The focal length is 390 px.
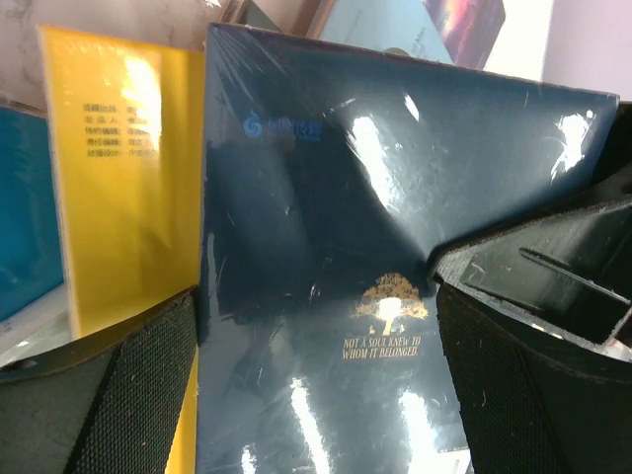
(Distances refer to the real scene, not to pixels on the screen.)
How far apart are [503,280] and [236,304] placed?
0.341 feet

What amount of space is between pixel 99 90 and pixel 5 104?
0.080 m

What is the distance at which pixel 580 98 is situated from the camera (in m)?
0.141

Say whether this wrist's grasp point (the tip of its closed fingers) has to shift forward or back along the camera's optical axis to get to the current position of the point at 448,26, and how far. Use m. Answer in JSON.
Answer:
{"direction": "forward", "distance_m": 0.190}

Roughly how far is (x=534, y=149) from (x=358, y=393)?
0.118 metres

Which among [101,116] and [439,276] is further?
[439,276]

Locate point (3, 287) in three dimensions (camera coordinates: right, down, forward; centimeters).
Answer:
(-11.4, 1.7, 13.6)

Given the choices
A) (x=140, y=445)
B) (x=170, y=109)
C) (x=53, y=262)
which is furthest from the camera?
(x=53, y=262)

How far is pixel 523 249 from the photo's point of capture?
0.149m

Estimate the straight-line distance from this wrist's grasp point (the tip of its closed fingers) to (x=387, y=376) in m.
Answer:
0.049

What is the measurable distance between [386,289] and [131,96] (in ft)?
0.352

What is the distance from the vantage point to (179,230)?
0.139 m

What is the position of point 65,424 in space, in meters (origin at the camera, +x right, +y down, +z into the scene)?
(-0.045, 0.033, 0.067)

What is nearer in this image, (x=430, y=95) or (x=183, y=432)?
(x=430, y=95)

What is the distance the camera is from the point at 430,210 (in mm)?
141

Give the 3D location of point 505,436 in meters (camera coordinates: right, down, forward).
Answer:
(0.042, 0.046, 0.088)

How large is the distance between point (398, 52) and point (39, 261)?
254mm

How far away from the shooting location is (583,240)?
0.503ft

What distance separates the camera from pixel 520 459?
0.269ft

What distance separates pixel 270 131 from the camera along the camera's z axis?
119mm

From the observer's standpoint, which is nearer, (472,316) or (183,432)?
(472,316)

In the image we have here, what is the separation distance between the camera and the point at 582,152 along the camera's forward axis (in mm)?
148

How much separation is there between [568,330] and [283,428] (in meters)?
0.123

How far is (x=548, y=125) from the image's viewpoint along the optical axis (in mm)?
142

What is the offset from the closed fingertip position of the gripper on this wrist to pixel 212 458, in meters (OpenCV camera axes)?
(-0.041, 0.068, 0.001)

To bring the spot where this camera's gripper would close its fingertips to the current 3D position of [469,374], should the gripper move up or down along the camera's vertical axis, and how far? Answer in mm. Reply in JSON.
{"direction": "down", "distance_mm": 20}

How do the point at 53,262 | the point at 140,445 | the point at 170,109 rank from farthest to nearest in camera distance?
the point at 53,262 > the point at 170,109 > the point at 140,445
